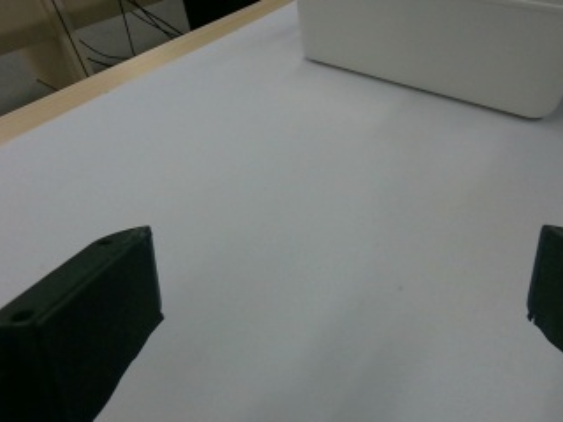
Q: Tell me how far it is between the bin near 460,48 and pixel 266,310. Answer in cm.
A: 27.4 cm
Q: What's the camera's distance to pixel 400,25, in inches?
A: 13.2 in
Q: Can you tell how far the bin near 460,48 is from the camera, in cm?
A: 31.7 cm
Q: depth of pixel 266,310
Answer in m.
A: 0.217 m
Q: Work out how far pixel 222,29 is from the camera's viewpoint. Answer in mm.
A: 553 mm
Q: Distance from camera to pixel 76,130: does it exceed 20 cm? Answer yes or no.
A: yes
